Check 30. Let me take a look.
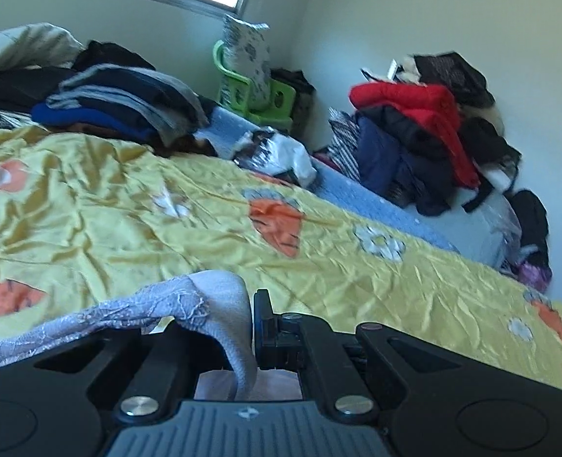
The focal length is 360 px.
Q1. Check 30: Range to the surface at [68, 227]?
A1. Roughly 33.5cm

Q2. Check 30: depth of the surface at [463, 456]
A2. Roughly 4.3cm

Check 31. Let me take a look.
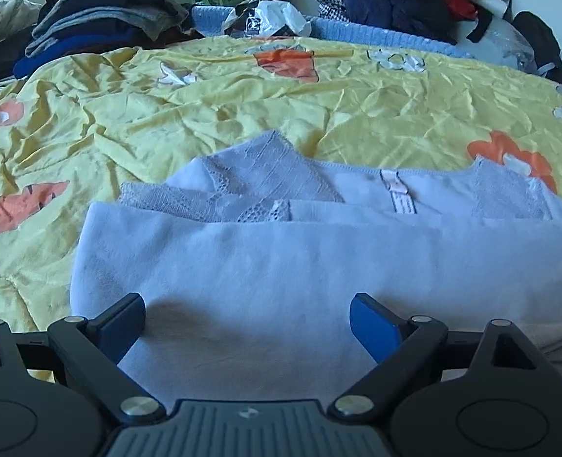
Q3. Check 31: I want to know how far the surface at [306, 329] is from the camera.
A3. Roughly 15.6cm

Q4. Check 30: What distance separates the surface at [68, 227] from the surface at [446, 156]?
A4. Roughly 140.6cm

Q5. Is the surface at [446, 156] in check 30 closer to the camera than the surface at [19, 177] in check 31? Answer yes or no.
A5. No

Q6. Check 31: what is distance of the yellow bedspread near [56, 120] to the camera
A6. Roughly 31.9cm

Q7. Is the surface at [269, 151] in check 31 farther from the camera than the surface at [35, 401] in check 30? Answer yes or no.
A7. Yes

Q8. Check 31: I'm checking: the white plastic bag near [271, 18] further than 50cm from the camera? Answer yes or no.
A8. Yes

